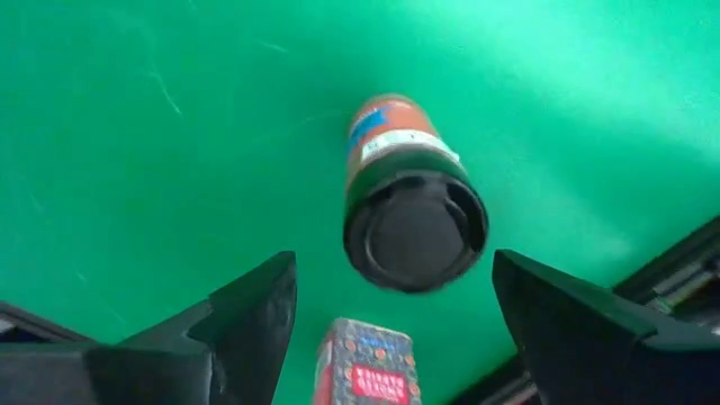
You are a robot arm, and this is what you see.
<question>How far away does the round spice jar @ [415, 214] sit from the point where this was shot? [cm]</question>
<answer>Approximately 10.3 centimetres</answer>
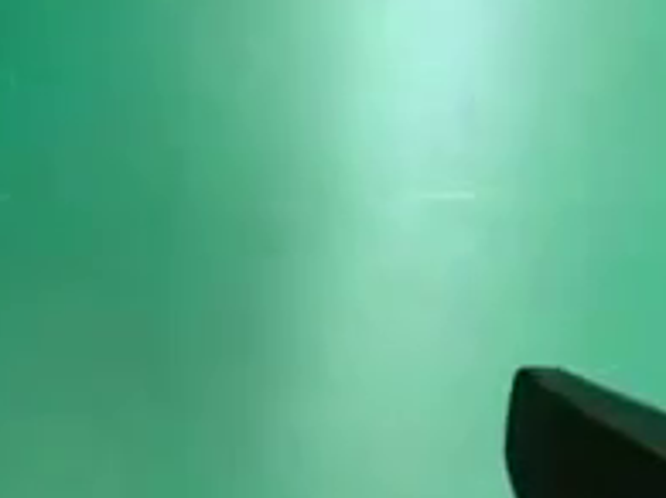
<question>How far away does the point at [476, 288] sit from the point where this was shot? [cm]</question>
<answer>Approximately 25.3 centimetres</answer>
